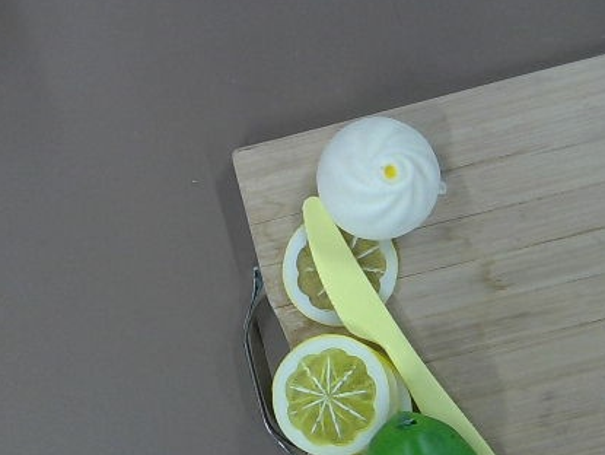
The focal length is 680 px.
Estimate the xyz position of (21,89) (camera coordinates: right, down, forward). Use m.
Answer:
(-0.153, -0.075, 0.358)

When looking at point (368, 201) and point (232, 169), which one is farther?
point (232, 169)

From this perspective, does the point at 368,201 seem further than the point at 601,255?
No

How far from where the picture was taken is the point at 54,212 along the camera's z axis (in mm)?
357

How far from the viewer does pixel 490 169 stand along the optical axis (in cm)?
35.4

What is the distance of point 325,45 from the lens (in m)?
0.37

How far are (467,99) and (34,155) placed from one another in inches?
9.08

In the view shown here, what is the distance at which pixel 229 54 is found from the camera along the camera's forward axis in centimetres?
36.4

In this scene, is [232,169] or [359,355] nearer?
[359,355]

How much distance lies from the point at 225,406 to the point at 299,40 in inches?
7.88

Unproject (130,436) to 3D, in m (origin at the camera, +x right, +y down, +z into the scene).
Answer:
(-0.091, 0.111, 0.357)

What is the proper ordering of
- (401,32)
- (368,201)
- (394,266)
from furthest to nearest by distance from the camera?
1. (401,32)
2. (394,266)
3. (368,201)

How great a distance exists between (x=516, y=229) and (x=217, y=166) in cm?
15.8

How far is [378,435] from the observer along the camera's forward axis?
12.75 inches

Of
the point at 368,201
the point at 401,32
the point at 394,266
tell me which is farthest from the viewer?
the point at 401,32

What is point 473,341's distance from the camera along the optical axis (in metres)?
0.35

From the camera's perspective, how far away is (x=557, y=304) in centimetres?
35.4

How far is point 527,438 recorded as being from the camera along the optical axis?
13.83 inches

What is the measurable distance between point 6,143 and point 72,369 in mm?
127

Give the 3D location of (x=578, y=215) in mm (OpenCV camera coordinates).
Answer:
(139, -6, 355)

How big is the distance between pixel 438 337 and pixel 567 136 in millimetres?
122

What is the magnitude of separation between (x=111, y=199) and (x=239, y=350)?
0.11m

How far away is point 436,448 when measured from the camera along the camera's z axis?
11.95 inches
